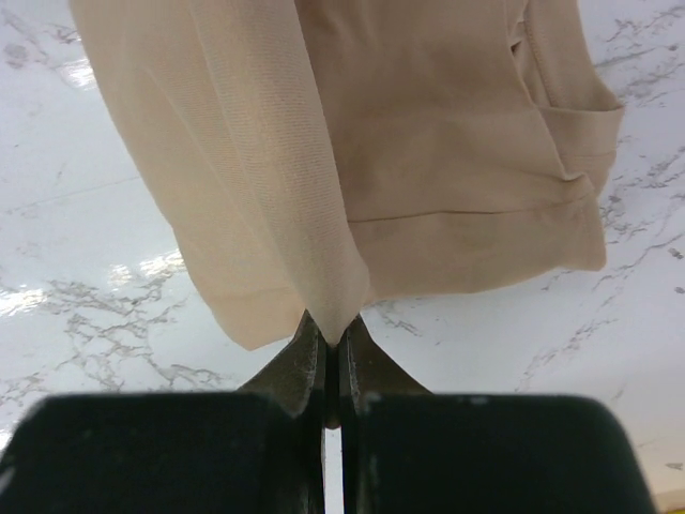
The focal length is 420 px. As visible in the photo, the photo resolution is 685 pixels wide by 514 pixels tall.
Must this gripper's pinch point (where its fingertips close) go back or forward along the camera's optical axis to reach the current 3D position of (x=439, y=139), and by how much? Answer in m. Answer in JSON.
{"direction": "forward", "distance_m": 0.081}

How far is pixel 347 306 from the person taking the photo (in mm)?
117

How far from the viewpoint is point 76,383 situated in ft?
0.944

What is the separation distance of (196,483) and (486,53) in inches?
9.41

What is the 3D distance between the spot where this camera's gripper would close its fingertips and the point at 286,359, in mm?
54

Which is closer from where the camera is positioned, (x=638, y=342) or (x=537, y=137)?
(x=537, y=137)

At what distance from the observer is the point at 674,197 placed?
0.256 metres

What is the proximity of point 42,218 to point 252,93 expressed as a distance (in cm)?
22.9

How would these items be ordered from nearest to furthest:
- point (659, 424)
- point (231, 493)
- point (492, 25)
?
1. point (231, 493)
2. point (492, 25)
3. point (659, 424)

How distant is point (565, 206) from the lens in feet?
0.785

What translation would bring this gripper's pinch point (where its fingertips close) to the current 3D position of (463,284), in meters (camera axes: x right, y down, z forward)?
(0.077, -0.005, 0.107)

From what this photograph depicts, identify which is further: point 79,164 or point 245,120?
point 79,164

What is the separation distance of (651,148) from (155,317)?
327mm

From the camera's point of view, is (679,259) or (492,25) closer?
(492,25)

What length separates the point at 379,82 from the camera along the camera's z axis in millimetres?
225

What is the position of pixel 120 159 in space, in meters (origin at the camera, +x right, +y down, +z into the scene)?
(-0.131, -0.059, 0.247)

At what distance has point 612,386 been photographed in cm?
29.2

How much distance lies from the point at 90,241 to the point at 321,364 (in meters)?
0.228

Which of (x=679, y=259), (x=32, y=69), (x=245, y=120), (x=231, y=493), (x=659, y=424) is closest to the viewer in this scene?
(x=231, y=493)

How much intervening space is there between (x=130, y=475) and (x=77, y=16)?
0.265m

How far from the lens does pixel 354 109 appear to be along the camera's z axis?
0.751 ft

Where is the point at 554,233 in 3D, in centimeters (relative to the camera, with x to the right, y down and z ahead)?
(12.5, -1.4, 24.2)

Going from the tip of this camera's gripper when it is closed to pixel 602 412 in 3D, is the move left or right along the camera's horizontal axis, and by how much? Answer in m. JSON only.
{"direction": "right", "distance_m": 0.023}

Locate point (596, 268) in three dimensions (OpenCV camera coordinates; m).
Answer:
(0.155, 0.006, 0.252)

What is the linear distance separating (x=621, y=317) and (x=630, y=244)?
50 millimetres

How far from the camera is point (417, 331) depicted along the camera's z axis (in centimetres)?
27.9

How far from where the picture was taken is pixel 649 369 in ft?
0.948
